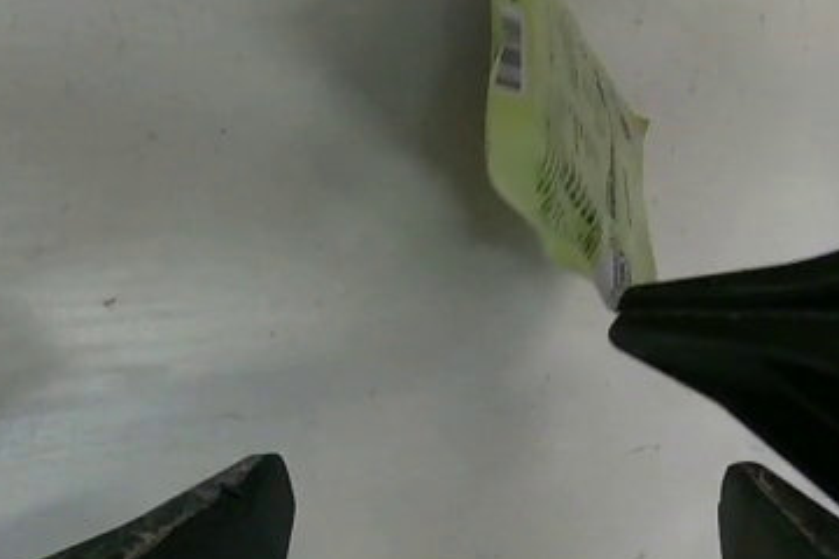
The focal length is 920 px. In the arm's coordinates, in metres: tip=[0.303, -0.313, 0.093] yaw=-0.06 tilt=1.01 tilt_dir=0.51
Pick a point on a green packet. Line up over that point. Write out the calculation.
Green packet: pixel (562, 129)
Where the gripper would land: (227, 373)
Offset right in the picture ~ 0.059 m
Offset up in the picture ~ 0.046 m
Picture right, in the arm's axes = (cos(yaw), sin(yaw)) = (cos(-0.06), sin(-0.06)) = (0.998, -0.060)
Picture up, in the arm's axes = (-sin(yaw), cos(yaw)) = (0.060, 0.998)
Move = offset right * picture right + offset up * picture up = 0.059 * (0.998, -0.060) + 0.046 * (0.060, 0.998) = (0.062, 0.042) m
Target = tip + move = (0.303, -0.313) + (0.062, 0.042) = (0.365, -0.271) m
Distance to move = sqrt(0.062**2 + 0.042**2) = 0.075 m
Already lined up (within 0.02 m)? 0.075 >= 0.02, so no
